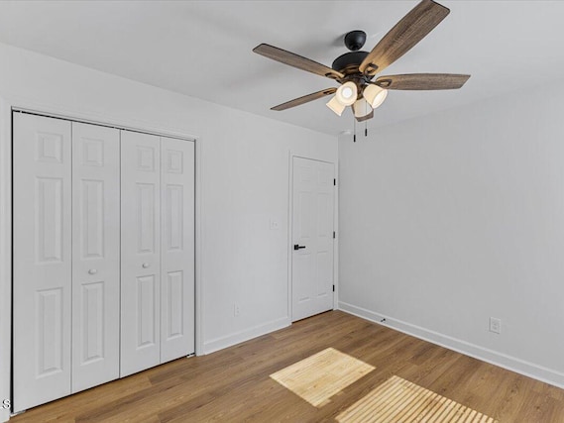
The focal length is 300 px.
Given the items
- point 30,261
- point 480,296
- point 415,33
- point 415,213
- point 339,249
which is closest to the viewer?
point 415,33

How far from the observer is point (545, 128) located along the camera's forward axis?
2.32 meters

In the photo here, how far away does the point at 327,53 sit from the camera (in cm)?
195

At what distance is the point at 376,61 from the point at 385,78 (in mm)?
167

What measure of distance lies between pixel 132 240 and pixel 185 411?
1327mm

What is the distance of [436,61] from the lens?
2008 millimetres

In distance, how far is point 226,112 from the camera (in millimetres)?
3007

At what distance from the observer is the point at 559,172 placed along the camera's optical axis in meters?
2.25

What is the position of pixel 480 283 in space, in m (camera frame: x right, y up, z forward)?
(1.85, -0.67, 2.70)

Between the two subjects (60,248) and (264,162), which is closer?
(60,248)

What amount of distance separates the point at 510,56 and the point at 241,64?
1843mm

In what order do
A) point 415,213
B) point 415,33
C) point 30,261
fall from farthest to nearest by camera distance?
point 415,213 → point 30,261 → point 415,33

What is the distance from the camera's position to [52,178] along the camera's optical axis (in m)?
2.15

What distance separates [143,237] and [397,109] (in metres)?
2.66

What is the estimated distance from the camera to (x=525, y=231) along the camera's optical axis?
2.42 meters

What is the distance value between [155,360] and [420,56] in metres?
3.11

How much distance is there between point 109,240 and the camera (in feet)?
7.78

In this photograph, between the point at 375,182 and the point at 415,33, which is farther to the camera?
the point at 375,182

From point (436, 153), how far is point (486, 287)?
138 cm

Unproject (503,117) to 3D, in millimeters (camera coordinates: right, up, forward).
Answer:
(1946, 829, 2539)

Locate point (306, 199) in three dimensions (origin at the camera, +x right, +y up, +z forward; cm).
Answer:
(32, 15, 372)

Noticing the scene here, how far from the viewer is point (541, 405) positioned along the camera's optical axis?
2.01 meters

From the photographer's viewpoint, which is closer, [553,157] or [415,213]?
[553,157]
